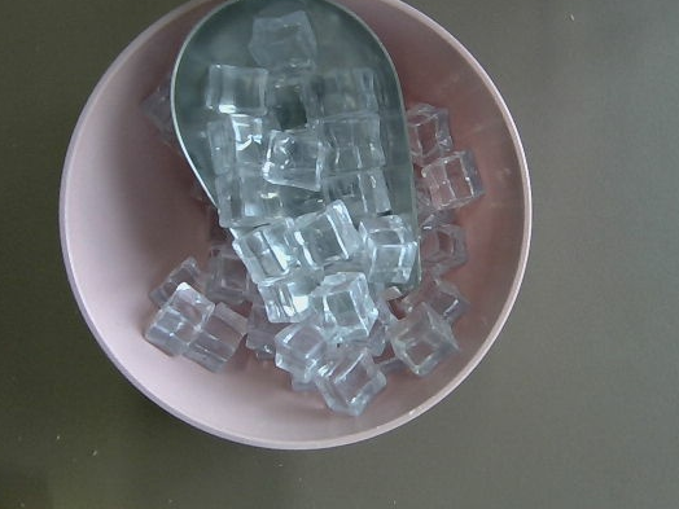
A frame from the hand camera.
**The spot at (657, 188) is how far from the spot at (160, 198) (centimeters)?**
27.8 centimeters

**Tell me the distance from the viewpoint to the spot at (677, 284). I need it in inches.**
13.4 inches

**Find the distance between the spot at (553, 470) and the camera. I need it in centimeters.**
34.7 centimeters

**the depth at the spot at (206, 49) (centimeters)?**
24.9 centimeters

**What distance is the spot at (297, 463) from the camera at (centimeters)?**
35.6 centimeters

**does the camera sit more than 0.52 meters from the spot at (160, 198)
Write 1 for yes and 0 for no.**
0

